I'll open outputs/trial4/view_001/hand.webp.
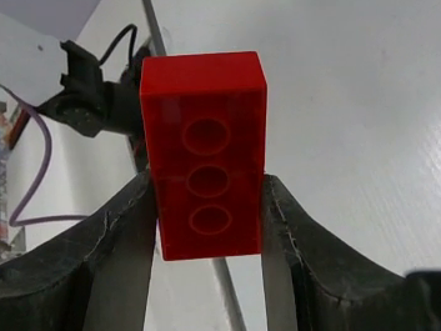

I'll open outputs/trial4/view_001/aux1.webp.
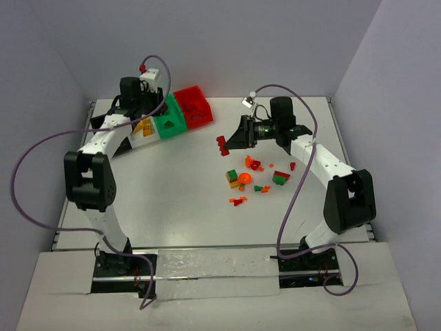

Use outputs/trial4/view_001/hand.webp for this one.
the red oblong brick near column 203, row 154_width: 0.031 metres.
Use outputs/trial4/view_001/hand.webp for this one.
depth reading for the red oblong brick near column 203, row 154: 0.131 metres.
